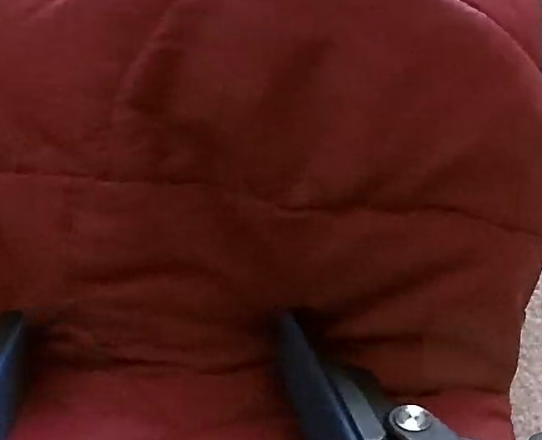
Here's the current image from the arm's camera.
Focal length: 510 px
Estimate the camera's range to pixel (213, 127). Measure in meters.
0.100 meters

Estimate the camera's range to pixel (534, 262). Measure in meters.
0.104 meters

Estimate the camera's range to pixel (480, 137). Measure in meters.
0.099 meters

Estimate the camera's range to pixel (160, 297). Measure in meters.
0.100 meters

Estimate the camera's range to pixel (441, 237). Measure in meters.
0.100 meters

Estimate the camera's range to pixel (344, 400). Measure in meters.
0.084 meters

